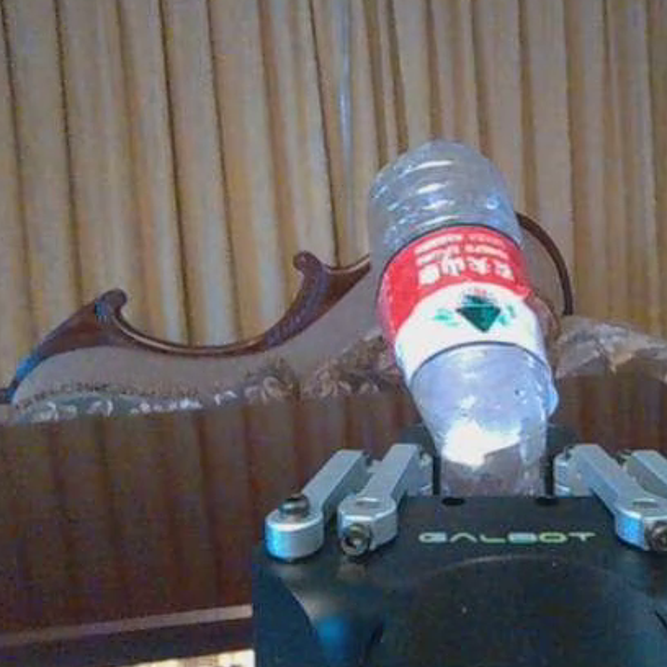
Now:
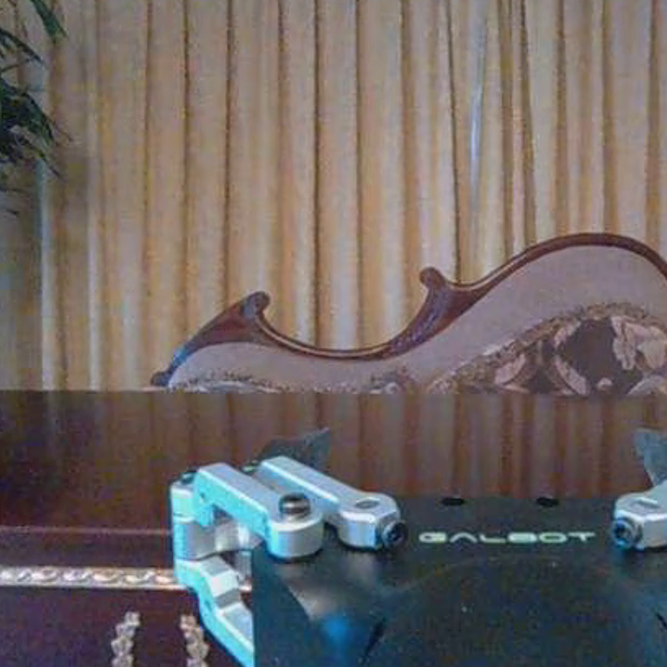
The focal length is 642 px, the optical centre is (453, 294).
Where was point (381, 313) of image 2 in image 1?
[255, 303]
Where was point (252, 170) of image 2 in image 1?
[98, 154]
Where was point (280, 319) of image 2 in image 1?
[142, 317]
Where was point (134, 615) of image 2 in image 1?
out of view
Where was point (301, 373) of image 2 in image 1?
[168, 375]
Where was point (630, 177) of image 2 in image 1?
[506, 147]
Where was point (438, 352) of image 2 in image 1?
[319, 340]
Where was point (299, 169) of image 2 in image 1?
[153, 151]
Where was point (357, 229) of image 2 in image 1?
[224, 214]
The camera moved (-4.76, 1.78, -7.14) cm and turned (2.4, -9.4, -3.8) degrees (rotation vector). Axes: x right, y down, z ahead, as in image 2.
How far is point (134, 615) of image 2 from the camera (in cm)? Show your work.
Same point in image 1: out of view, so can't triangulate
Estimated depth ≈ 42.4 cm
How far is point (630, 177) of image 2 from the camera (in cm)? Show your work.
Same point in image 1: (506, 147)
Lens distortion: small
Without the rotation = (506, 147) rotated by (-2.4, 9.4, 3.8) degrees = (623, 179)
Parallax in x = 623 - 630 = -7 px, too small to triangulate
Estimated depth ≈ 253.8 cm
